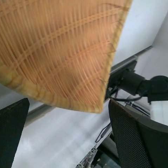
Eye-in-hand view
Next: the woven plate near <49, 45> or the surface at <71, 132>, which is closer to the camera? the woven plate near <49, 45>
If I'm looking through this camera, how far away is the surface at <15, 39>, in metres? 0.112 m
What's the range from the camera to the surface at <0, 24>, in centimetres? 9.6 cm
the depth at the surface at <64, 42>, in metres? 0.164 m
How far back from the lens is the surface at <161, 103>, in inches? 14.0 in
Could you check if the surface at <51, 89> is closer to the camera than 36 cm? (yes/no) yes
